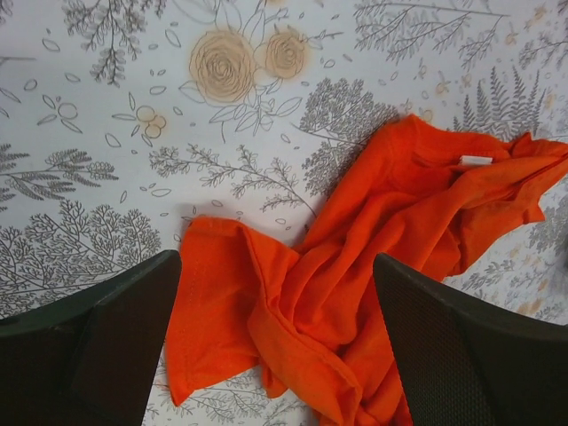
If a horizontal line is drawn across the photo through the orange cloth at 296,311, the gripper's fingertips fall above it.
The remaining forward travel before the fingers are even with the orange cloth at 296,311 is 2.1 cm.
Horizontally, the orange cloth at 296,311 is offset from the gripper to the right.
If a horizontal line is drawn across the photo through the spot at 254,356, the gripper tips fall above it.
